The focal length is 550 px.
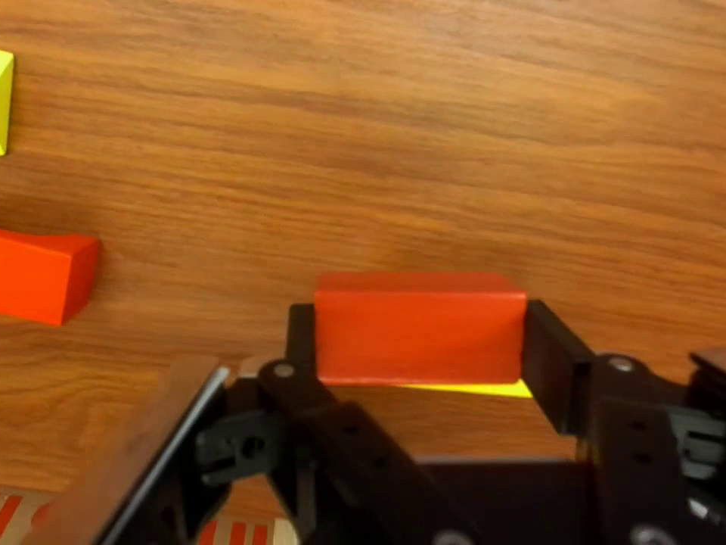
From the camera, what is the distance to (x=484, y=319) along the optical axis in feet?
0.528

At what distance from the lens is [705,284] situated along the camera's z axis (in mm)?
251

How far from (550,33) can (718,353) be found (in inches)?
5.53

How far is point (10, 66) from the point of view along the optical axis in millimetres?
202

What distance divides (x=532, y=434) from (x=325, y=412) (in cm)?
19.1

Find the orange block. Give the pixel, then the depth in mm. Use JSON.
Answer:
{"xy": [419, 337], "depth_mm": 162}

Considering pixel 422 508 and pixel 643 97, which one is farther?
pixel 643 97

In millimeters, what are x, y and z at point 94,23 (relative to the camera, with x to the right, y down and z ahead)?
(-101, -94, 204)

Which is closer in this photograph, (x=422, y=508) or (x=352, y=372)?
(x=422, y=508)

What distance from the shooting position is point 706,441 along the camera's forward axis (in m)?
0.122

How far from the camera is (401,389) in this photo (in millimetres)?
254

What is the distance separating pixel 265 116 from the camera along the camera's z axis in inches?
8.58

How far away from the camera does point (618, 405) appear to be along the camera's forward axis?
0.107 meters

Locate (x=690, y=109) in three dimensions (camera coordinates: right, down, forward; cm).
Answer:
(13.0, -6.5, 23.0)

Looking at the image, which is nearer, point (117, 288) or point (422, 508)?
point (422, 508)

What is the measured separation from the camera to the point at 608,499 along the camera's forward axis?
0.084 m

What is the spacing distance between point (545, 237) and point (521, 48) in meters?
0.076

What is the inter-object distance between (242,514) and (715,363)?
226mm
